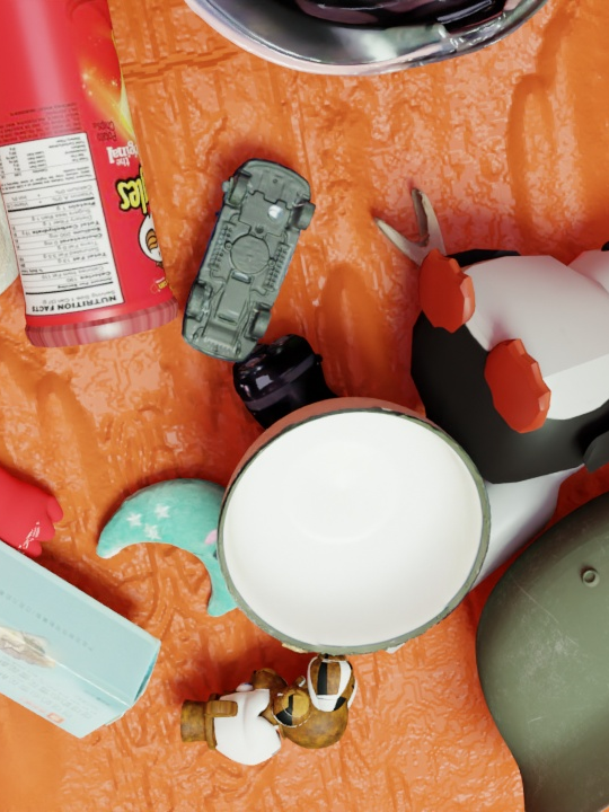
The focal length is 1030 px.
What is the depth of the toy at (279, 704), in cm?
67.9
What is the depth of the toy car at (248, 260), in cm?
61.6
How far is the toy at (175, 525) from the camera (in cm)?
66.4
